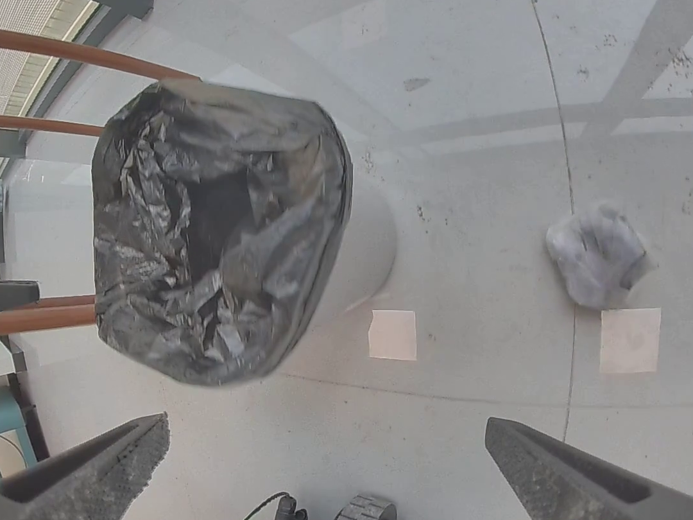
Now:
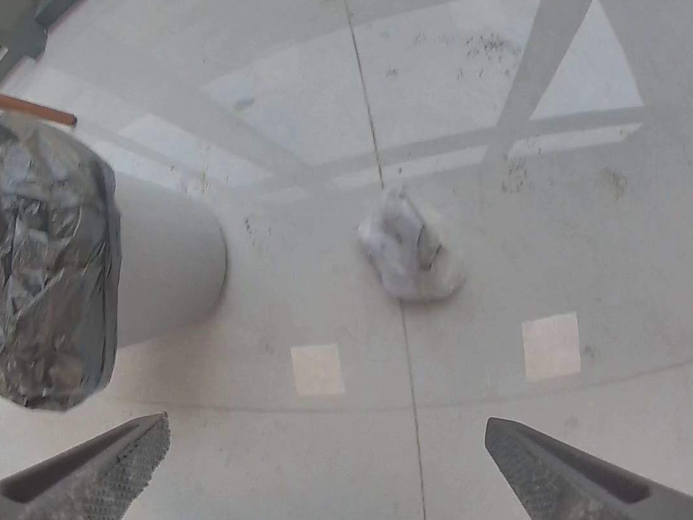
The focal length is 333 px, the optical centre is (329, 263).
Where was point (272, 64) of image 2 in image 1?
[448, 43]
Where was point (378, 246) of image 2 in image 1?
[573, 255]
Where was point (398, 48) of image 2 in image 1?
[588, 45]
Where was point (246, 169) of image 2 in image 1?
[421, 154]
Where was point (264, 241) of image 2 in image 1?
[439, 231]
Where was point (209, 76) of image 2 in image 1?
[372, 47]
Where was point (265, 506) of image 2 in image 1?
[395, 484]
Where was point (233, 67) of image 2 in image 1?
[402, 41]
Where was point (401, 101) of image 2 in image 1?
[592, 103]
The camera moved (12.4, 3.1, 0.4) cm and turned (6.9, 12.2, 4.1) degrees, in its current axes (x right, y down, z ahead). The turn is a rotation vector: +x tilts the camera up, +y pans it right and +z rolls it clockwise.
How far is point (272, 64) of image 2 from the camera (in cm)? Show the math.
In image 1: (448, 43)
Lens distortion: too large to triangulate
Depth by eye ≈ 39.9 cm
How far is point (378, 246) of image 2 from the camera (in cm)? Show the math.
In image 1: (573, 255)
Lens distortion: too large to triangulate
Depth by eye ≈ 31.8 cm
